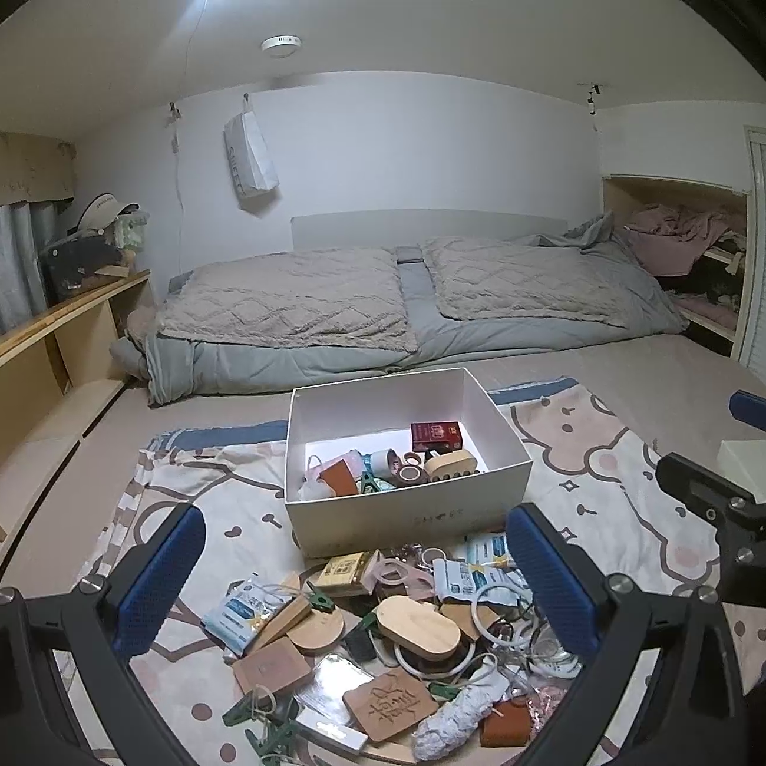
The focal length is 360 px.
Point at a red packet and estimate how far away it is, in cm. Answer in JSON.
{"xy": [435, 436], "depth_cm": 61.1}
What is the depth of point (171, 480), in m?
0.559
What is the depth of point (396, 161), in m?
1.075
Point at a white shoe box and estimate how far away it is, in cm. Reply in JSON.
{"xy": [409, 521], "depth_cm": 42.5}
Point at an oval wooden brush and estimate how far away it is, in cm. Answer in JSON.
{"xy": [418, 624], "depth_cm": 30.1}
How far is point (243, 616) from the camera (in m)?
0.339
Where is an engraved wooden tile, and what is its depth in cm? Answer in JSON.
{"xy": [391, 704], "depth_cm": 24.6}
